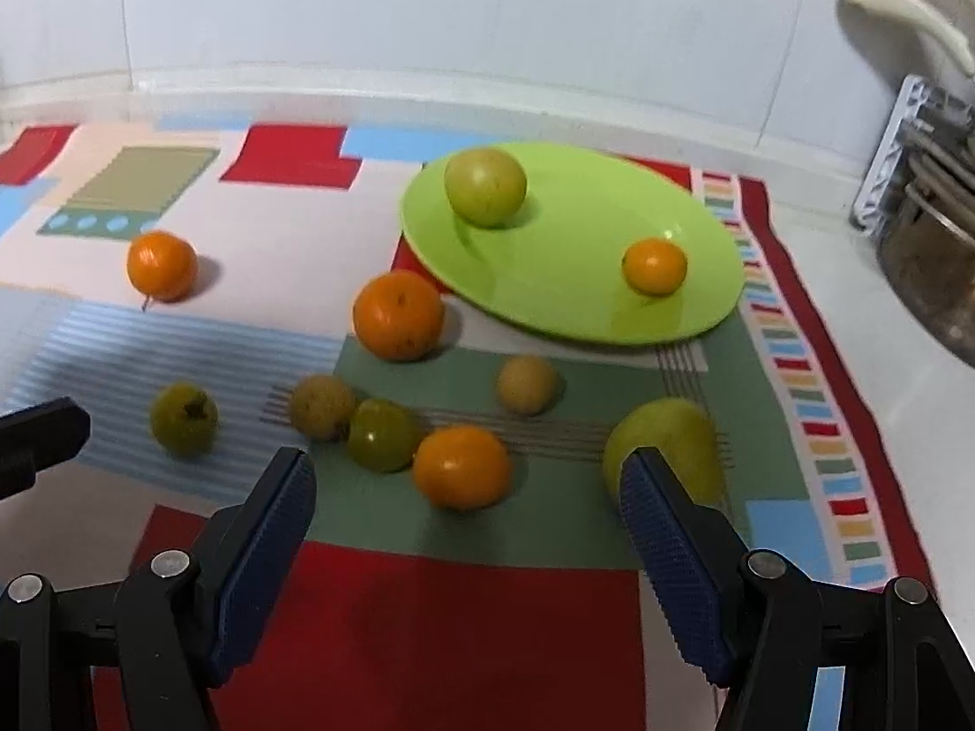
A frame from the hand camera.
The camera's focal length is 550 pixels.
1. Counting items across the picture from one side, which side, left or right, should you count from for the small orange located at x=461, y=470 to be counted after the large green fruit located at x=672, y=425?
right
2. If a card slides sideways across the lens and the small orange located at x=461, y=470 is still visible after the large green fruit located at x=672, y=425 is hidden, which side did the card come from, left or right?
right
